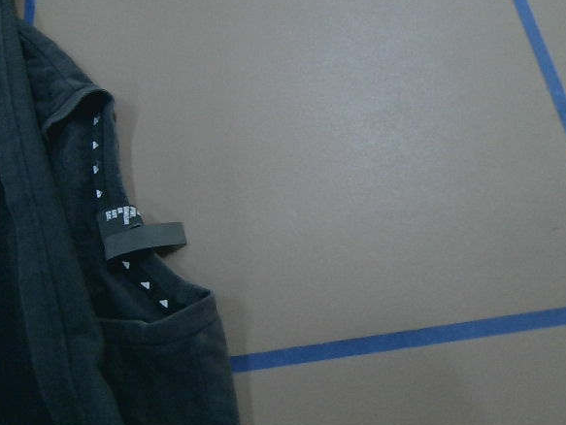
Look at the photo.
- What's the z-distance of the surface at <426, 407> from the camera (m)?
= 0.252
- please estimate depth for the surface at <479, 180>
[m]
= 0.293
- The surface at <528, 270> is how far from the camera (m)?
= 0.270
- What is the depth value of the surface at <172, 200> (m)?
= 0.317
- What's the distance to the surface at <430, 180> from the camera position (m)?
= 0.297
